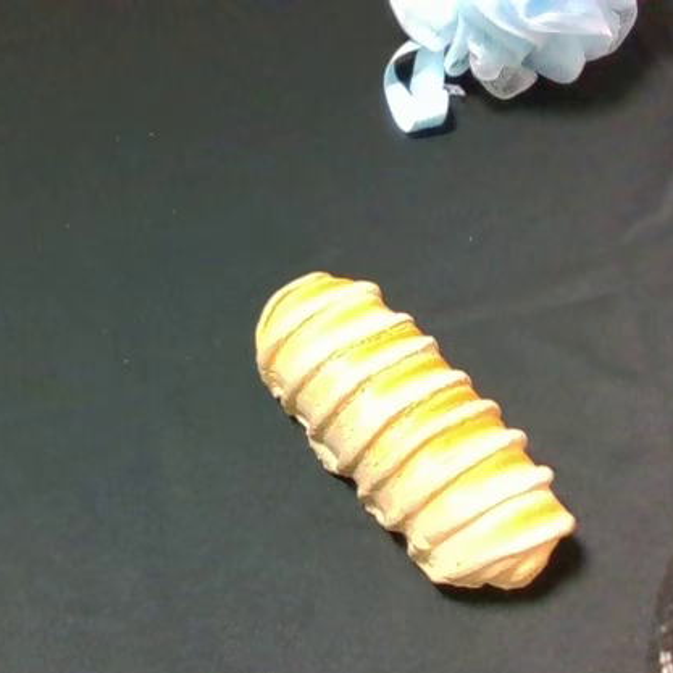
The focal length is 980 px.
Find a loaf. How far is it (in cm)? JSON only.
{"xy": [415, 428], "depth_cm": 35.6}
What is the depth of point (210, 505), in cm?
38.3
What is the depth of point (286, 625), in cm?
35.9
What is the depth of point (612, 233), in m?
0.458
